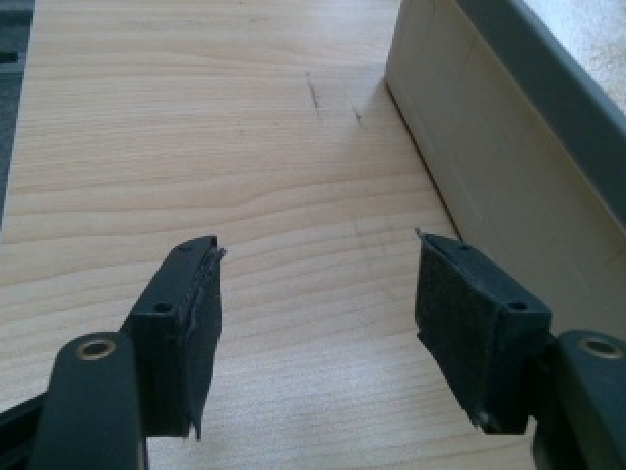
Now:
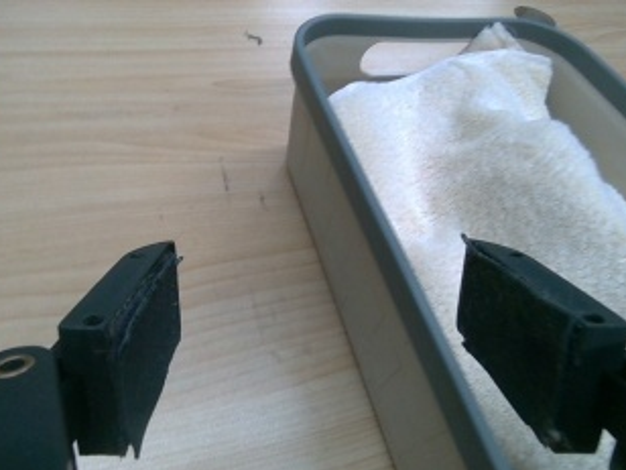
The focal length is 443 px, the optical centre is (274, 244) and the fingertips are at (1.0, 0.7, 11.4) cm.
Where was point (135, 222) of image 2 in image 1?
[211, 137]
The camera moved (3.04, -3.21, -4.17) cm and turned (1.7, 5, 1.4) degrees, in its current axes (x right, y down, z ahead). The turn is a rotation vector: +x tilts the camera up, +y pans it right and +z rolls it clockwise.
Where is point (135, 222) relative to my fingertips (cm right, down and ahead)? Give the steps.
Same point in image 1: (211, 137)
Lens distortion: small
With the camera's turn undone = (211, 137) rotated by (-1.7, -5, -1.4) degrees = (169, 151)
Parallax in y = 151 − 222 = -71 px
Pixels from centre = 151 − 244 = -93 px
Depth = (focal length × move down − pixels from centre × move ahead) / parallax = (443 × (-3.21) − (-93) × (-4.17)) / (-71) = (-1422.03 − 387.81) / (-71) = -1809.84 / (-71) = 25.5 cm
Right of the camera = (x − centre x) × depth / focal length = (135 − 274) × 25.5 / 443 = -8.0 cm
Down from the camera = (y − centre y) × depth / focal length = (222 − 244) × 25.5 / 443 = -1.3 cm
From the fingertips = (right, down, depth) − fingertips = (-8.0, -1.3, 25.5) − (1.0, 0.7, 11.4) = (-9.0, -2.0, 14.1) cm
Would closing now pinch that exact spot? no
